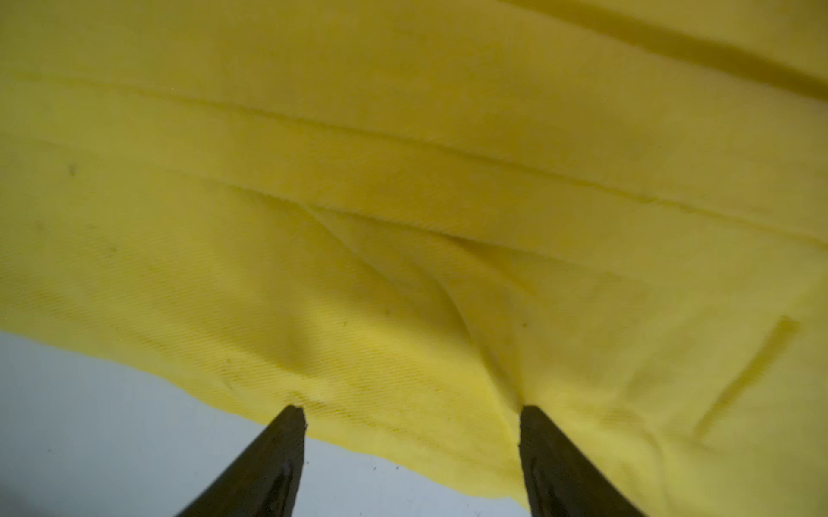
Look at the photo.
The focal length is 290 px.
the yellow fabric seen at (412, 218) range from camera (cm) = 9
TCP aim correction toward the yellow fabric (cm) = left 0 and up 6
